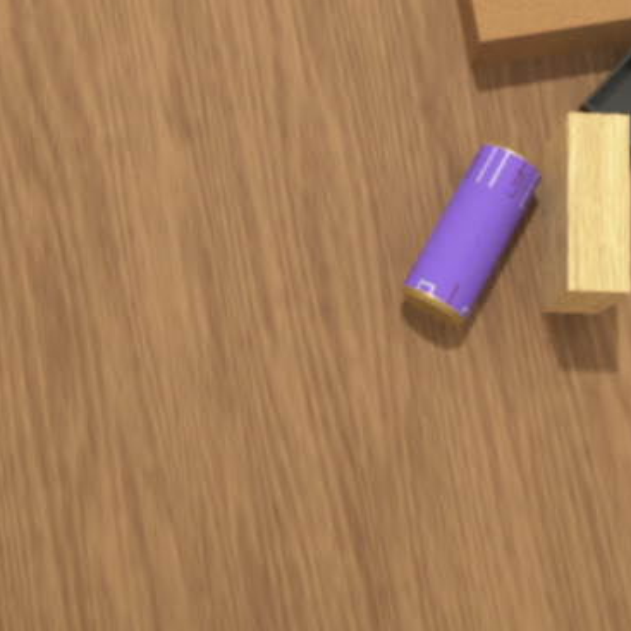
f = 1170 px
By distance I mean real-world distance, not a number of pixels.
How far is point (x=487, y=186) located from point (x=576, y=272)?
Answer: Approx. 10.2 centimetres
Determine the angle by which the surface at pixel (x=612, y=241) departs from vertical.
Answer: Approx. 90 deg
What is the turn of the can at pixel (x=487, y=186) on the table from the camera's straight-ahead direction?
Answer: Approx. 29 deg
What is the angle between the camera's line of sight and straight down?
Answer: Approx. 9 deg
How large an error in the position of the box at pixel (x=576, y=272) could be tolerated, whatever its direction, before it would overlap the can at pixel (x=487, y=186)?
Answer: Approx. 0.6 centimetres
